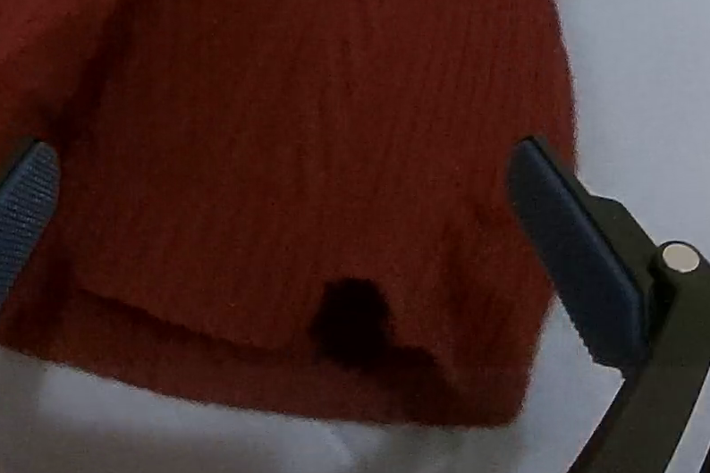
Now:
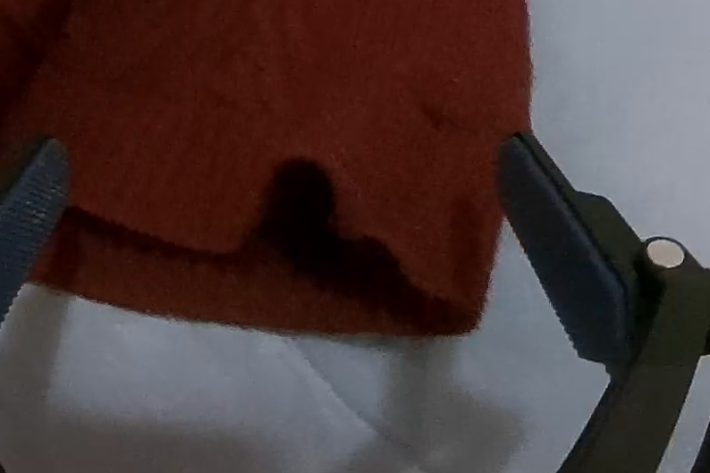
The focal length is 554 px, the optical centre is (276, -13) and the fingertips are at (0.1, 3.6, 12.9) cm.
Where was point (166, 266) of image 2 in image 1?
[208, 358]
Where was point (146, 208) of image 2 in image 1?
[187, 299]
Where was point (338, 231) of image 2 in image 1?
[382, 324]
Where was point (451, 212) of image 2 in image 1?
[495, 306]
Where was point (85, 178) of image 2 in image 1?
[124, 265]
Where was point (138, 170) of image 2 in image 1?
[178, 259]
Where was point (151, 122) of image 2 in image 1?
[191, 209]
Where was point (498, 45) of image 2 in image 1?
[543, 124]
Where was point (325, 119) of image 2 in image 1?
[369, 210]
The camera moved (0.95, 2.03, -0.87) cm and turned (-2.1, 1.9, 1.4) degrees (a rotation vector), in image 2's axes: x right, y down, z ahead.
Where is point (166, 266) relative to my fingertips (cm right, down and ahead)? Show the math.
In image 1: (208, 358)
Lens distortion: too large to triangulate
Estimated depth ≈ 14.5 cm
Right of the camera ≈ -3.2 cm
Down from the camera ≈ 8.2 cm
From the fingertips = (right, down, depth) − fingertips = (-3.2, 8.2, 14.5) − (0.1, 3.6, 12.9) = (-3.3, 4.6, 1.6) cm
Between the fingers? no
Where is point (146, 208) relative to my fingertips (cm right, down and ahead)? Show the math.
In image 1: (187, 299)
Lens distortion: too large to triangulate
Estimated depth ≈ 14.9 cm
Right of the camera ≈ -3.8 cm
Down from the camera ≈ 6.5 cm
From the fingertips = (right, down, depth) − fingertips = (-3.8, 6.5, 14.9) − (0.1, 3.6, 12.9) = (-3.9, 2.9, 2.0) cm
Between the fingers? no
